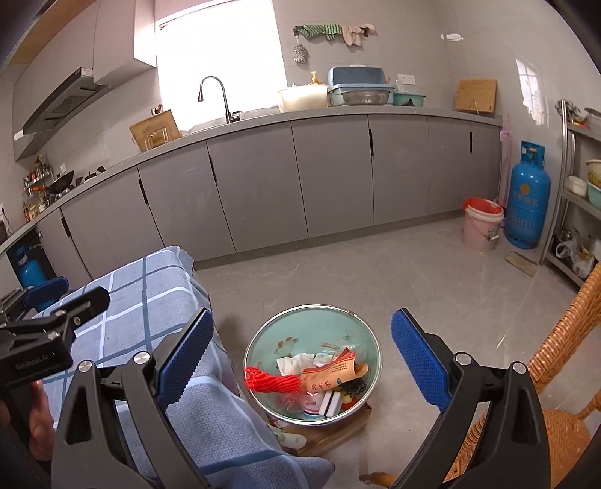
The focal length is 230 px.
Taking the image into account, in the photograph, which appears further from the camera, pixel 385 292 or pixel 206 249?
pixel 206 249

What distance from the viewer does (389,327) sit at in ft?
2.68

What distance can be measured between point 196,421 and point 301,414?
24.9 centimetres

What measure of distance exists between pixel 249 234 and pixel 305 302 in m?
0.51

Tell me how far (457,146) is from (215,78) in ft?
5.37

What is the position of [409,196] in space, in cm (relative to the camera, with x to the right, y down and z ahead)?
(67.2, -31.3, 130.7)

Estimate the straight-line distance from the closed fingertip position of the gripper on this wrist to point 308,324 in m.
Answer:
0.33

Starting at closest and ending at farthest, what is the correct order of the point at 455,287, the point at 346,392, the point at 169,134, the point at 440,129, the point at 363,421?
the point at 346,392, the point at 363,421, the point at 455,287, the point at 440,129, the point at 169,134

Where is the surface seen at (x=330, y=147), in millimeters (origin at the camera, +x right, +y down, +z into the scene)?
(149, -512, 1106)

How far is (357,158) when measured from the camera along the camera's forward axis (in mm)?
1151

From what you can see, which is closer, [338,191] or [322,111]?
[322,111]

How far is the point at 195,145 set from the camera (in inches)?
39.09

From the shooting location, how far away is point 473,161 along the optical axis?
4.063 feet

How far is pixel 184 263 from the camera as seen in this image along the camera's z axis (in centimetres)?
56.7

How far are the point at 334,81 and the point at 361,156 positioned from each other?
60.5cm

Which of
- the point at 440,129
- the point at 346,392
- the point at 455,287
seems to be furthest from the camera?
the point at 440,129

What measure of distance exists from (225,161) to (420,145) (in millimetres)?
1099

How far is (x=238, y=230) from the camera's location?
1.25m

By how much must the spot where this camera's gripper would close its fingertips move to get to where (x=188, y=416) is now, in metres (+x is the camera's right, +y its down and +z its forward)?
(-0.117, 0.136, 0.039)

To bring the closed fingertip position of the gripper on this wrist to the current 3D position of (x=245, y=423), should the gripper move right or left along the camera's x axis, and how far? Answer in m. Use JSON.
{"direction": "left", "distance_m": 0.059}

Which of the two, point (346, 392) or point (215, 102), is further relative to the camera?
point (215, 102)

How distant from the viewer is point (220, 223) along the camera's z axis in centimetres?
121.8

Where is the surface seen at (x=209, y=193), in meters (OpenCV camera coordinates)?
(-0.482, -0.282, 1.126)

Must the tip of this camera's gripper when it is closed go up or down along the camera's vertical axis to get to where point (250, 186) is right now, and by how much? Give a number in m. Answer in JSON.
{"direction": "up", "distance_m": 0.349}

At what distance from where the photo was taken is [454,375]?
6.0 centimetres

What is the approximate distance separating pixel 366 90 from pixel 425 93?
0.94m

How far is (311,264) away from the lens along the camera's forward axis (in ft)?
4.11
